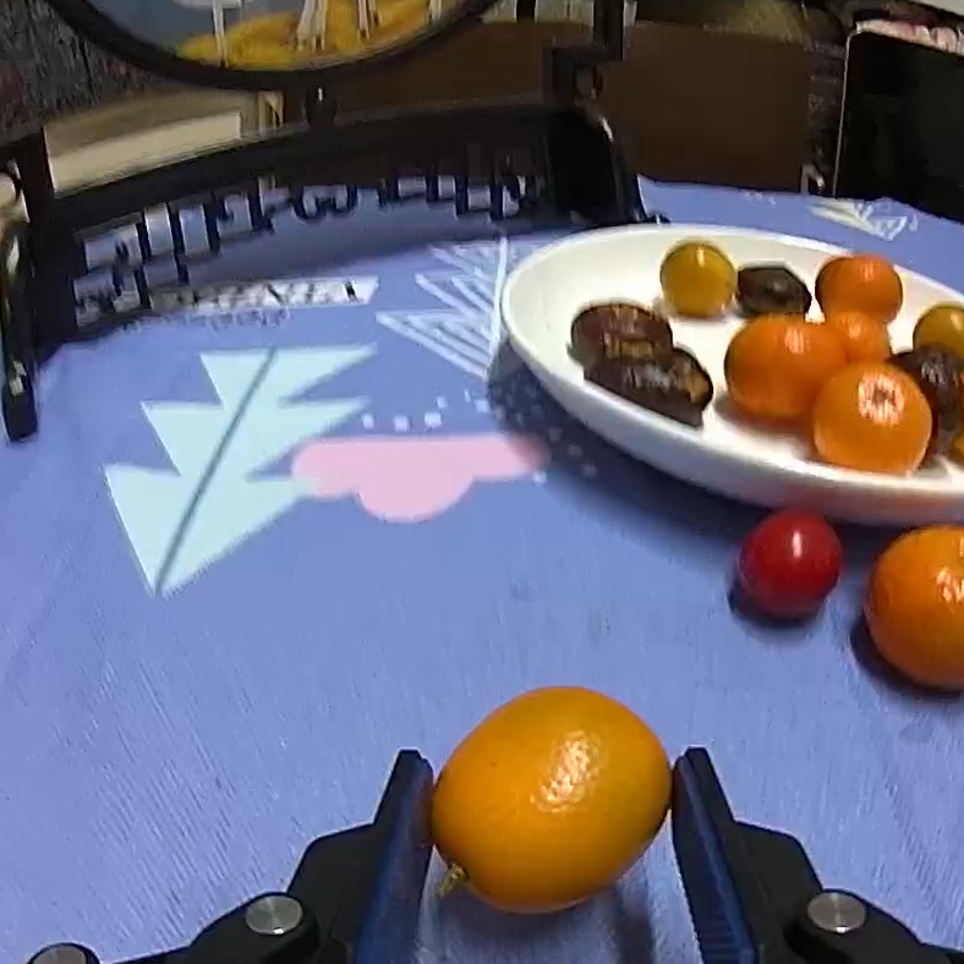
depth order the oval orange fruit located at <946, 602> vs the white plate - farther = white plate
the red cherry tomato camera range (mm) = 193
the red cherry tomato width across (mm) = 26
